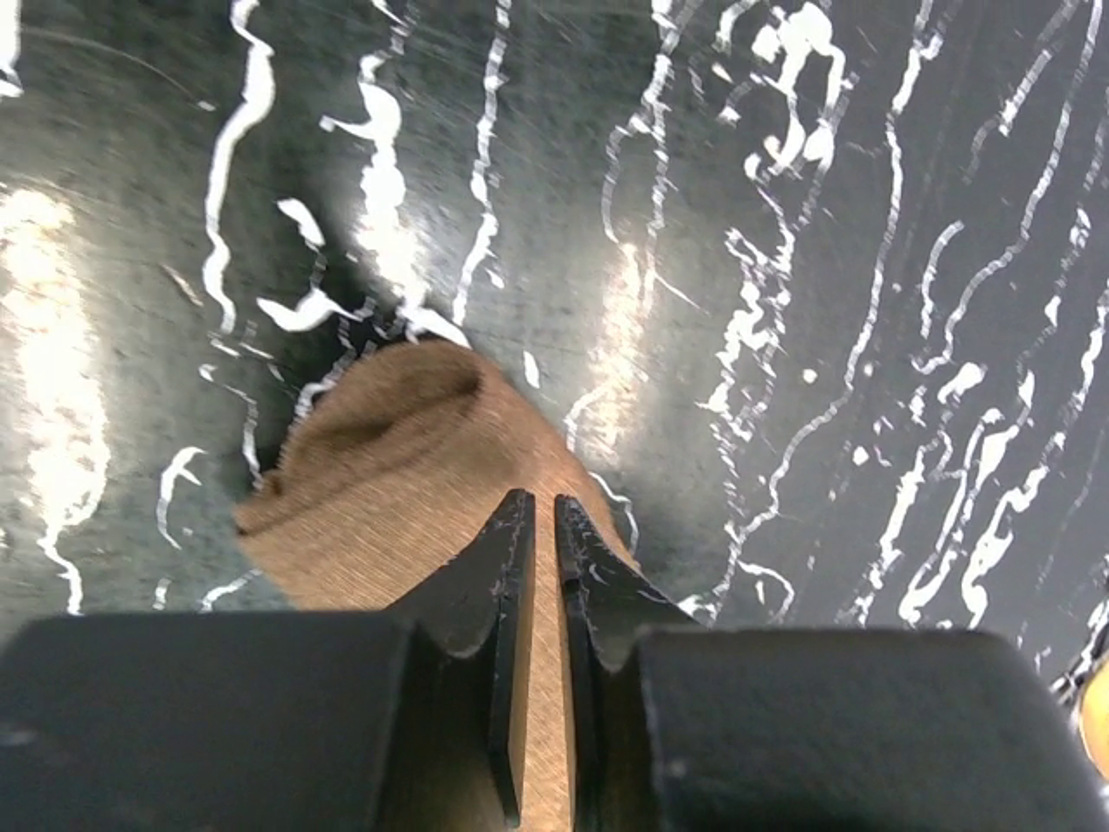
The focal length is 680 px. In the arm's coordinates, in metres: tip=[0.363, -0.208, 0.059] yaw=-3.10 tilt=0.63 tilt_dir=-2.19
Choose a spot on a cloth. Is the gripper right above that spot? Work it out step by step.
Cloth: pixel (387, 481)
Spot straight below the gripper: (536, 495)
Gap right in the picture ≈ -0.032 m
Gap up in the picture ≈ 0.005 m
Picture right, in the arm's axes = (cos(yaw), sin(yaw)) = (cos(-3.10), sin(-3.10)) = (-0.999, -0.042)
Picture up, in the arm's axes = (-sin(yaw), cos(yaw)) = (0.042, -0.999)
Move = gap right × picture right + gap up × picture up = -0.032 × (-0.999, -0.042) + 0.005 × (0.042, -0.999) = (0.032, -0.004) m
Target = tip + move = (0.363, -0.208) + (0.032, -0.004) = (0.395, -0.212) m
Distance to move = √(0.032² + (-0.004)²) = 0.032 m
Lined up (within 0.02 m)? 0.032 ≥ 0.02, so no
